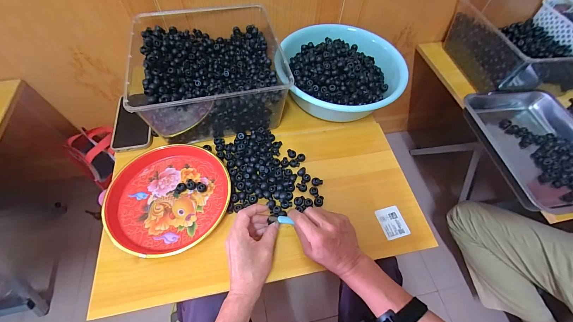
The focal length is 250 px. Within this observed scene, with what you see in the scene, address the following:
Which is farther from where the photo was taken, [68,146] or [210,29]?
[68,146]

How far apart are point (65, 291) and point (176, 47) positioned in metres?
0.850

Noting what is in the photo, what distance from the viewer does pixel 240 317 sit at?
0.345 meters

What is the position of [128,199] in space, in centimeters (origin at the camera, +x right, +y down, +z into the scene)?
(-29.7, 7.2, 47.2)

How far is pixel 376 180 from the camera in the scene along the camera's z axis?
0.517 meters

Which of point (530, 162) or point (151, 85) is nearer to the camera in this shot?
point (151, 85)

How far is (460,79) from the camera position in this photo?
0.672m

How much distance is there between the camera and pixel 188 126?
48.9 centimetres

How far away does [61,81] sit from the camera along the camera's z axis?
0.626 meters

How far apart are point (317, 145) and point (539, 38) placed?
0.639m

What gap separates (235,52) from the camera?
60.2 centimetres

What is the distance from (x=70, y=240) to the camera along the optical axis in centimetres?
87.9

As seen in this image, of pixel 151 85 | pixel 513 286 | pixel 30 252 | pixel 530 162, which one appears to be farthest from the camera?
pixel 30 252

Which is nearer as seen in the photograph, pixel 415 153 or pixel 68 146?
pixel 68 146

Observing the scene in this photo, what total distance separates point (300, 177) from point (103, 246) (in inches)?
14.38

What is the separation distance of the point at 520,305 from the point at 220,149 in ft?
2.845

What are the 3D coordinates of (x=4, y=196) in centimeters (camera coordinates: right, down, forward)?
(-82.1, 10.3, 72.7)

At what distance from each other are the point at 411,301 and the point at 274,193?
0.275 metres

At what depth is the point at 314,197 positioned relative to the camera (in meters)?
0.491

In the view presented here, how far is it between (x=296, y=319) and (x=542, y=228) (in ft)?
2.307

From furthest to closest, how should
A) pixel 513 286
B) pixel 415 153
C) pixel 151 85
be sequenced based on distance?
1. pixel 415 153
2. pixel 513 286
3. pixel 151 85

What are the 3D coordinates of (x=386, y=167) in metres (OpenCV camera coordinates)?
(0.213, 0.014, 0.533)

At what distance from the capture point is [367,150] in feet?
1.815
